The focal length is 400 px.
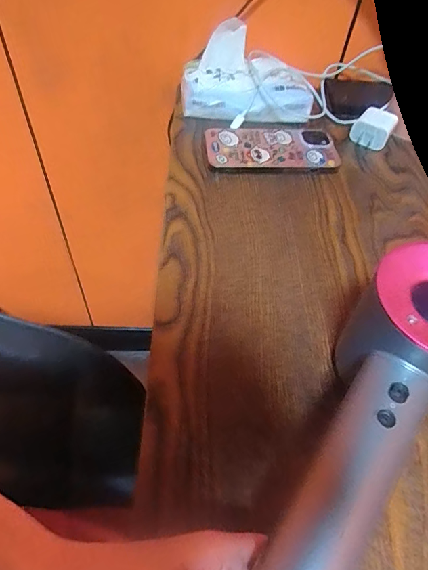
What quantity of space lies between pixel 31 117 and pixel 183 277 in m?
0.372

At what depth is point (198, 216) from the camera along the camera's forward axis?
0.378 m

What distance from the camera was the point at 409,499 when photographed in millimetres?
242

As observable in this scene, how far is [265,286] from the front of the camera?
1.092 ft

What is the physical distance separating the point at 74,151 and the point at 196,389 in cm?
49.1

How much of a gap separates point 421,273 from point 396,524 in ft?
0.484

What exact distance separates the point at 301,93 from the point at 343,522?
42.9 centimetres

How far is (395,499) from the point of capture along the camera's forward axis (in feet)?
0.792

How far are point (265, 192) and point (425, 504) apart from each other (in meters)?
0.289

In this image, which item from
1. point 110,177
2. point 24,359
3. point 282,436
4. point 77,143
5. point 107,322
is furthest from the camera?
point 107,322

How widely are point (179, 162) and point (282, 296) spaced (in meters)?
0.190

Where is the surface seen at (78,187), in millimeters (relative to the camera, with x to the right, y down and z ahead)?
(-232, -168, 682)

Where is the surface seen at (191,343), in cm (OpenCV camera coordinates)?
(-1.6, 4.4, 29.7)

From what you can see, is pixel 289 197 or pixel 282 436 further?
pixel 289 197

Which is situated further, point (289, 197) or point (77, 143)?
point (77, 143)

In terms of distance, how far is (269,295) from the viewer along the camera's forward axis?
32.8cm

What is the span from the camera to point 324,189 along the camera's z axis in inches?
16.23

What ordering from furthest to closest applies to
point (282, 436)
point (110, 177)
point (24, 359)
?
point (110, 177) → point (24, 359) → point (282, 436)

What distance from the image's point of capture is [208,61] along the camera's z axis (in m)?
0.454

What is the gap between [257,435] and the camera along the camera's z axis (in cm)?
26.2

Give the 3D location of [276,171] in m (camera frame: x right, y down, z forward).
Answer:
(0.066, -0.119, 0.417)

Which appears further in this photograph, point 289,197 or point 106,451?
point 106,451

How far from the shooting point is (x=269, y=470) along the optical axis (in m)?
0.247
